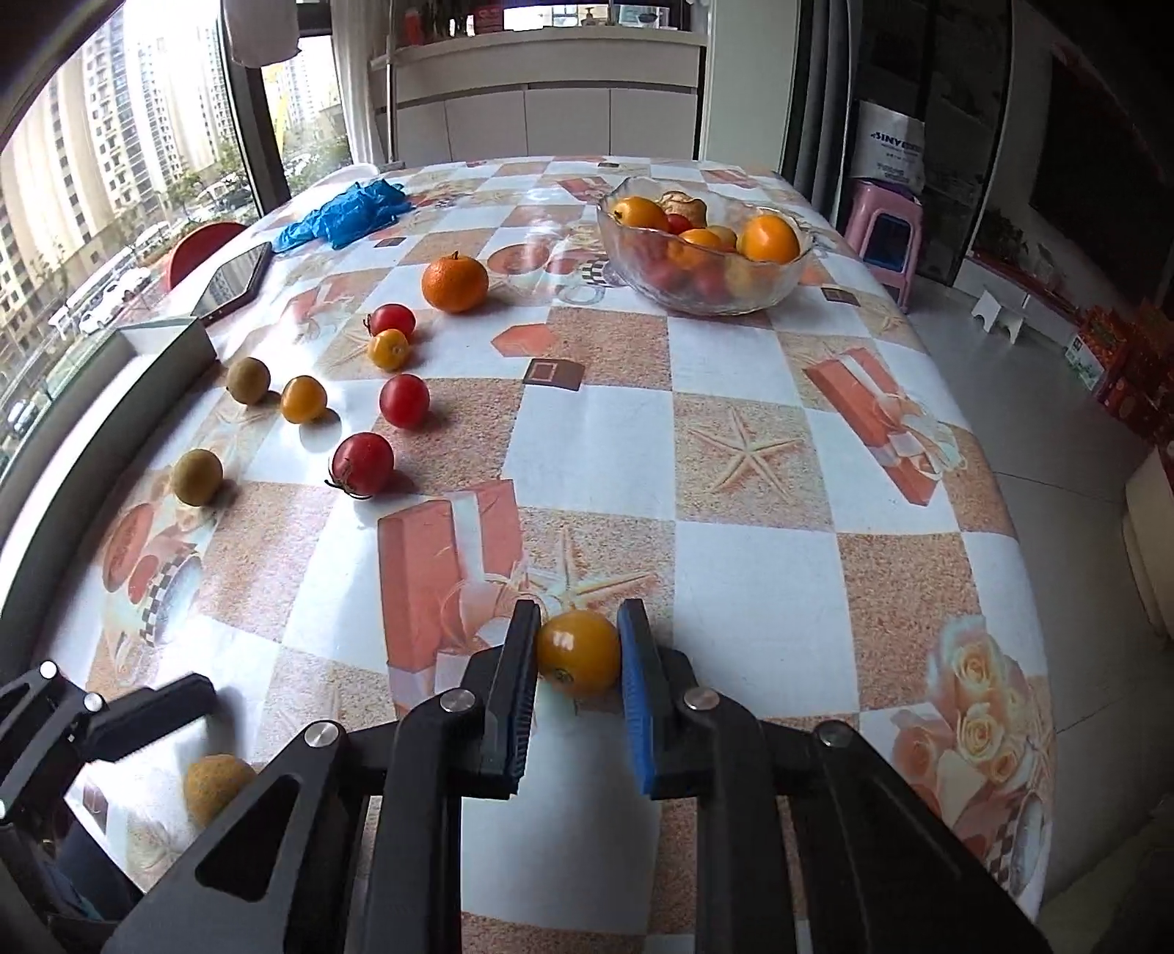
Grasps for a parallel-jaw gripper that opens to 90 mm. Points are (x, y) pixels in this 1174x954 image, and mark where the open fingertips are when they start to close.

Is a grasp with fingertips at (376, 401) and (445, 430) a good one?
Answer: Yes

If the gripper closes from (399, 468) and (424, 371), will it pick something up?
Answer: No

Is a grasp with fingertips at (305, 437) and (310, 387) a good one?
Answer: Yes

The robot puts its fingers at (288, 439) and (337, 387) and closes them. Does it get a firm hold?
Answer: Yes

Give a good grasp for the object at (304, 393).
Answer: [[266, 411], [358, 409]]

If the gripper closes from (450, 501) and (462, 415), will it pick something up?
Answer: No

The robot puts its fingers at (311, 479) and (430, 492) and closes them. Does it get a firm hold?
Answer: Yes

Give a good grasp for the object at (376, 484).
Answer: [[319, 511], [422, 446]]

